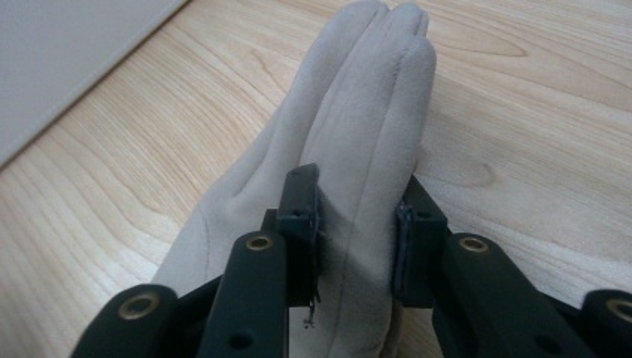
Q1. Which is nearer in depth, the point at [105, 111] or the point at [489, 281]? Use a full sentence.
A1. Comparing how far the point at [105, 111] and the point at [489, 281] are from the camera, the nearer is the point at [489, 281].

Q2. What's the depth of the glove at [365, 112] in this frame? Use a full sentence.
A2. The glove at [365, 112] has a depth from the camera of 87 mm.

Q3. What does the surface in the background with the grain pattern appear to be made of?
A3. It appears to be made of wood or a wood-effect laminate.

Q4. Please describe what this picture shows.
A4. A black two-jaw gripper is closed around a light-coloured glove above a surface with a wood-grain pattern, with a plain grey object or panel in the upper left corner.

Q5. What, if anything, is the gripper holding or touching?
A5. A light beige-grey glove.

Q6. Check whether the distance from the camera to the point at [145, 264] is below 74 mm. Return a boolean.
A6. False

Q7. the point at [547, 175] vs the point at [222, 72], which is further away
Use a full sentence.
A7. Between the point at [547, 175] and the point at [222, 72], the greater distance from the camera belongs to the point at [222, 72].

